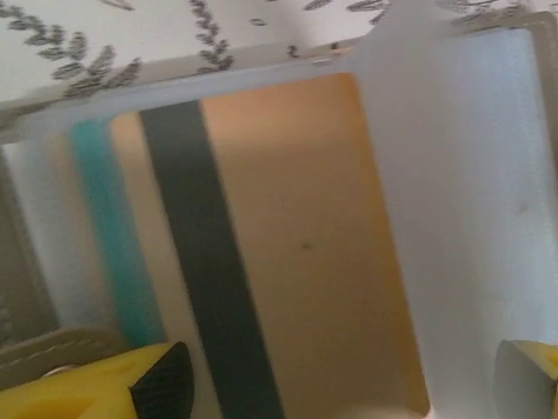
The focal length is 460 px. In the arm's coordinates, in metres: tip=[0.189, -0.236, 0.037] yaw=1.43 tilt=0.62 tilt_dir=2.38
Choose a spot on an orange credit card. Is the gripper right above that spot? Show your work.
Orange credit card: at (296, 254)
Spot straight below the gripper: (316, 343)
Gap right in the picture ≈ -0.005 m
Gap up in the picture ≈ 0.022 m
Picture right, in the arm's axes = (cos(yaw), sin(yaw)) = (cos(1.43), sin(1.43)) = (0.140, 0.990)
Picture up, in the arm's axes = (-sin(yaw), cos(yaw)) = (-0.990, 0.140)
Move = gap right · picture right + gap up · picture up = -0.005 · (0.140, 0.990) + 0.022 · (-0.990, 0.140) = (-0.022, -0.002) m
Goal = tip + move = (0.189, -0.236) + (-0.022, -0.002) = (0.167, -0.238) m
Length of the move = √((-0.022)² + (-0.002)²) = 0.022 m
Lined up (within 0.02 m)? 0.022 ≥ 0.02, so no
